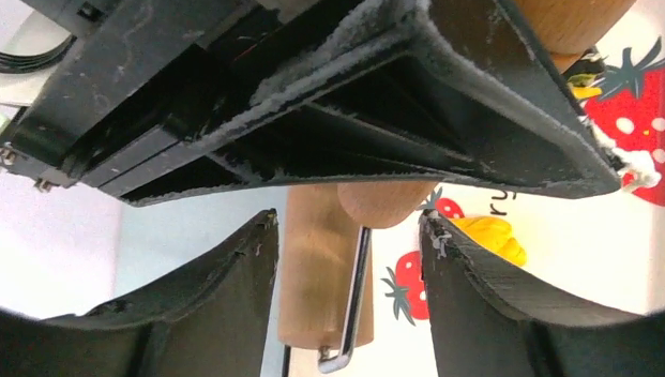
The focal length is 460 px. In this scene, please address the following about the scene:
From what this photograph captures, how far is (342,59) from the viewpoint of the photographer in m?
0.062

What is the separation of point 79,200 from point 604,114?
57.8cm

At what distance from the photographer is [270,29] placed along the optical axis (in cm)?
8.0

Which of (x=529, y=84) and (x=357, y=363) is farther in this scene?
(x=357, y=363)

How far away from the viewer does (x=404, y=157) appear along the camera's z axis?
0.108 meters

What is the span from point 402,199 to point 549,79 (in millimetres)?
66

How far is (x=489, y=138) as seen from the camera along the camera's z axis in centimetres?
9.5

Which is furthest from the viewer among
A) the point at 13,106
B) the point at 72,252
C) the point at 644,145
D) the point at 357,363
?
the point at 72,252

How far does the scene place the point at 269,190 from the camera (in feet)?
1.412

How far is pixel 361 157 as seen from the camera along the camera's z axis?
0.109 metres

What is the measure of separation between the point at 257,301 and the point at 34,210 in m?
0.537

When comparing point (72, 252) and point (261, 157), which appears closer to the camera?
point (261, 157)

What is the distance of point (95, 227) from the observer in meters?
0.601

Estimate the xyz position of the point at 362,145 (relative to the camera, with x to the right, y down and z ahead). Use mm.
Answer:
(7, -10, 106)

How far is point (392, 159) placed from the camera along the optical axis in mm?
108

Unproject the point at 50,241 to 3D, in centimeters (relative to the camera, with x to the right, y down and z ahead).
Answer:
(-33.4, 6.2, 56.3)

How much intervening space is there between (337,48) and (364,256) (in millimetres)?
127

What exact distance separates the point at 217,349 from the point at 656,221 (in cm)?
23.6

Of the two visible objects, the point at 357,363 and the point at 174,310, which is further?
the point at 357,363

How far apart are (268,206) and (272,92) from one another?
363 mm

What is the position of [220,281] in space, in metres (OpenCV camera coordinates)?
(-0.022, 0.018, 0.091)

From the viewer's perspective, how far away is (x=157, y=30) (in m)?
0.065

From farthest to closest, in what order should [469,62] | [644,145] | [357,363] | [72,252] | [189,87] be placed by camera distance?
[72,252]
[357,363]
[644,145]
[189,87]
[469,62]
